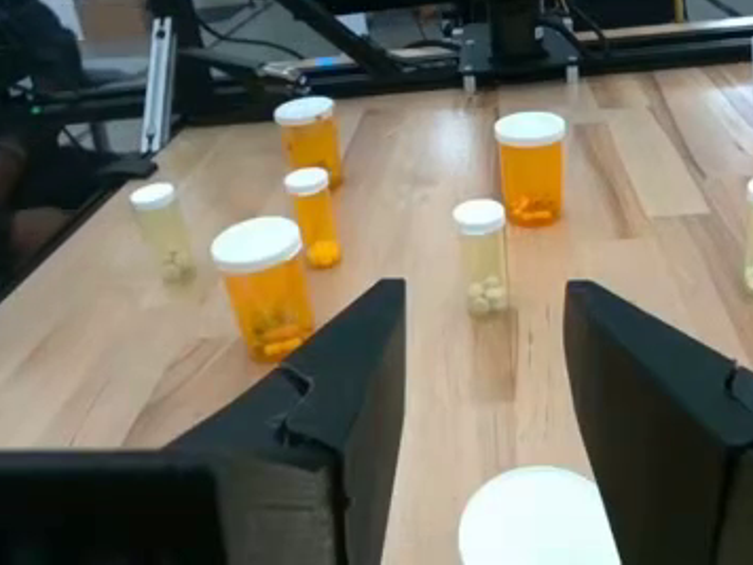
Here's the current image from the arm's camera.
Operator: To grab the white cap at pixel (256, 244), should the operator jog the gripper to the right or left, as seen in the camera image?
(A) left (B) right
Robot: A
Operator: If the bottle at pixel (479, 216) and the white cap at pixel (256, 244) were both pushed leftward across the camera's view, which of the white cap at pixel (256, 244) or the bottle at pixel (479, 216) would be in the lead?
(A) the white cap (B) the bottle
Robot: A
